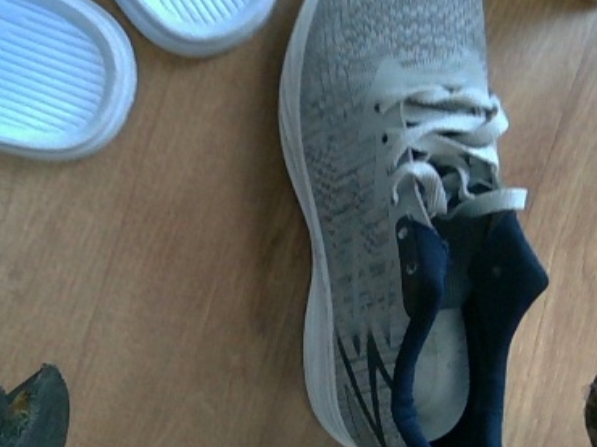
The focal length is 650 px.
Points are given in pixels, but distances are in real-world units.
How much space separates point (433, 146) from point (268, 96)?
0.348ft

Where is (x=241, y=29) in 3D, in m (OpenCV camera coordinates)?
(-0.028, -0.093, 0.312)

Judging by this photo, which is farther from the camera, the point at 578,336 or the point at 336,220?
the point at 578,336

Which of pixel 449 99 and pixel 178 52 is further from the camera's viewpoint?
pixel 178 52

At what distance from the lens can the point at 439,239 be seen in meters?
0.236

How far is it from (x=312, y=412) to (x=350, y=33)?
19.4 cm

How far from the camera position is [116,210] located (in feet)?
1.043

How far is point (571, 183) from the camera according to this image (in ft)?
1.210

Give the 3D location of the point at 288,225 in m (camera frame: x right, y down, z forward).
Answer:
(-0.006, 0.001, 0.335)

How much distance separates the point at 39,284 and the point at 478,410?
0.705 feet

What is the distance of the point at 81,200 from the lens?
315 mm

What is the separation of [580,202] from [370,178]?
0.166 metres

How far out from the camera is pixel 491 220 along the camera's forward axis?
0.813 ft

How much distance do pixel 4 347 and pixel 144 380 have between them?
0.072m

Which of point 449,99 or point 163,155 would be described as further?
point 163,155

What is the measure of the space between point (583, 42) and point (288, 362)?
0.239 m

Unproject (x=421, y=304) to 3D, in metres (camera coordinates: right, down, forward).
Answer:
(0.045, 0.029, 0.235)

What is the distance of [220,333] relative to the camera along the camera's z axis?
1.087ft

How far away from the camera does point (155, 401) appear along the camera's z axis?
1.074 feet

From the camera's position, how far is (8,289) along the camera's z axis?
310mm

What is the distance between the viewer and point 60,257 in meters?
0.314
